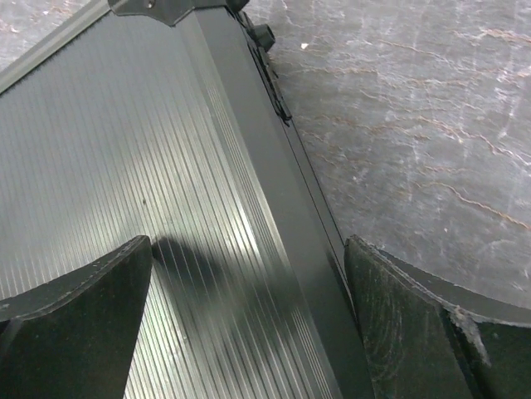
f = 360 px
The case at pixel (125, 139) closer than 5.3 inches to the fingertips?
=> yep
